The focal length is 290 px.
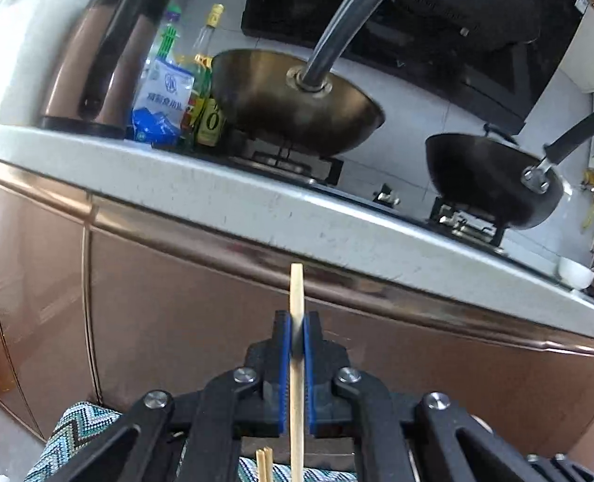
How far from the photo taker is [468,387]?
269mm

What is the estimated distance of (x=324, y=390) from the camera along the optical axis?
74 millimetres

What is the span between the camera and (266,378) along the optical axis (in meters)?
0.08

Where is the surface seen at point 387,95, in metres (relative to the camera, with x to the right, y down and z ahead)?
(0.258, -0.415, 0.716)

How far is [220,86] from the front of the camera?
405mm

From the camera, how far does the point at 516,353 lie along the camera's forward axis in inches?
10.12

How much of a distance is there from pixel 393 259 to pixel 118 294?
0.863ft

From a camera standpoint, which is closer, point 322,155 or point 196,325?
point 196,325

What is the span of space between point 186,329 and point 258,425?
0.705 ft

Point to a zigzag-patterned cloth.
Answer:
[67, 438]

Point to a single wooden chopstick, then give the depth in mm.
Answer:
(296, 396), 111 mm

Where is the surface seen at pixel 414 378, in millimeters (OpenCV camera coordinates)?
(125, 146, 263)

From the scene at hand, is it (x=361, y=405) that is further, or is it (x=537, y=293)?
(x=537, y=293)

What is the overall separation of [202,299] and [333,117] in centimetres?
31.6

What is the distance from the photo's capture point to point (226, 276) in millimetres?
237

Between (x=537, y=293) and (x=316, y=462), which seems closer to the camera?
(x=537, y=293)

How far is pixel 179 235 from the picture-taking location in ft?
0.75

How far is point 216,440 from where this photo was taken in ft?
0.17

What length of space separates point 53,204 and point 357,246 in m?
0.31
